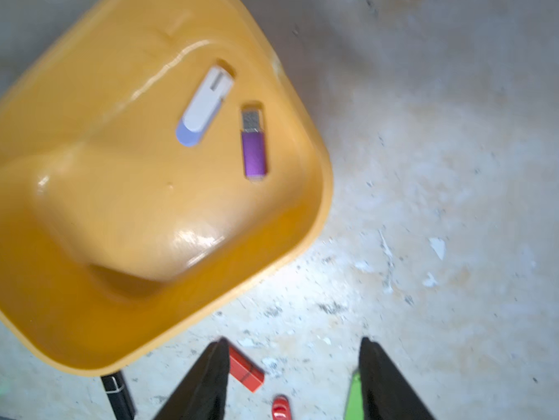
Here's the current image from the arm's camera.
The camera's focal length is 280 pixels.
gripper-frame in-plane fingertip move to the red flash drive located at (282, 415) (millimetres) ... 5 left; 204 down
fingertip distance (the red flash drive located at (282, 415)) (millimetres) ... 224
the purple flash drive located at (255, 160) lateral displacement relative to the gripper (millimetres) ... 26 left
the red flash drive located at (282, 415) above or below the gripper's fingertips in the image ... below
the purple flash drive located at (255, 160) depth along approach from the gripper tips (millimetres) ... 142
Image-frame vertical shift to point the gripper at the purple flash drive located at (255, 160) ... up
